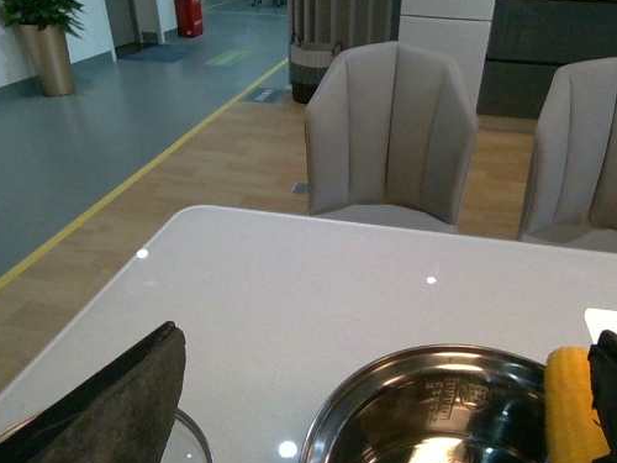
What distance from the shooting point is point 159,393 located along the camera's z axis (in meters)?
0.090

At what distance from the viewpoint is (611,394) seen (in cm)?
8.9

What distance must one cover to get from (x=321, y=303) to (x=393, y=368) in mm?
302

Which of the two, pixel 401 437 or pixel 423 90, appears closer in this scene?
pixel 401 437

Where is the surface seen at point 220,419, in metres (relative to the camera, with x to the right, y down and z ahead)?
(-0.091, 0.194, 0.512)

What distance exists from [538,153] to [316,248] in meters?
0.803

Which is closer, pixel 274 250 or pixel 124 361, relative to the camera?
pixel 124 361

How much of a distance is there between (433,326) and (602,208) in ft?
3.375

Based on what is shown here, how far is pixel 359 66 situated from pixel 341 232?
746 mm

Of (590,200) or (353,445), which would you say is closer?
(353,445)

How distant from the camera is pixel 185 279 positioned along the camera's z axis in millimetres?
724

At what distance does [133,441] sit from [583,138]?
1454 millimetres

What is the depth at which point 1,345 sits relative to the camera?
1.722 m

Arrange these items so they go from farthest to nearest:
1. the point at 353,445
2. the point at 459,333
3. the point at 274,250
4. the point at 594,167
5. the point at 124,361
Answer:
the point at 594,167 > the point at 274,250 > the point at 459,333 > the point at 353,445 > the point at 124,361

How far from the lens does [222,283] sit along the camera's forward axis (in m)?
0.717

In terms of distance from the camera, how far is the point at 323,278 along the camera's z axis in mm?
722

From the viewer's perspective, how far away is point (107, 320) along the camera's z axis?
650 millimetres

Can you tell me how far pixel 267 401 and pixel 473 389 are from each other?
0.238 metres

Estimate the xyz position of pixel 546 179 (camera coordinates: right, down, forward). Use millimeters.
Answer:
(646, -141, 1296)

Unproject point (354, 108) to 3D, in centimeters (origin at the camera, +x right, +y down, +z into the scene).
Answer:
(13.6, -35.8, 142.9)

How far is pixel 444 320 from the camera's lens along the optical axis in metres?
0.641

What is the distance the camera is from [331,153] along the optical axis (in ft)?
4.735

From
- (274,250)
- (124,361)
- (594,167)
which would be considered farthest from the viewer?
(594,167)
